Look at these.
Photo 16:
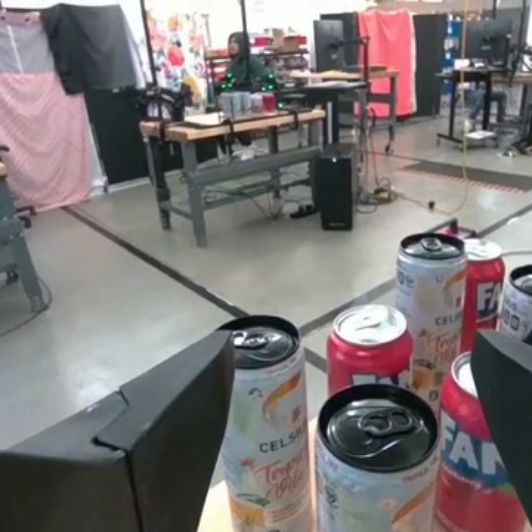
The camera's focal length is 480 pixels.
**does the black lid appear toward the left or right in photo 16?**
Right

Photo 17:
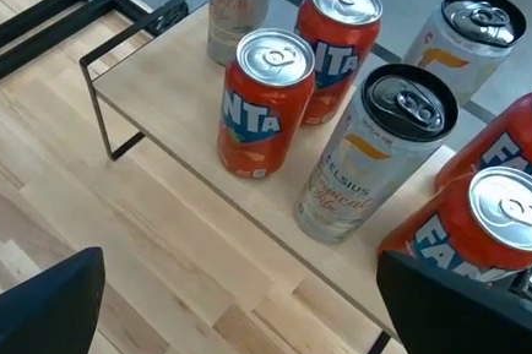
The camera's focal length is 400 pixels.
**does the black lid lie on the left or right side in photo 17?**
Right

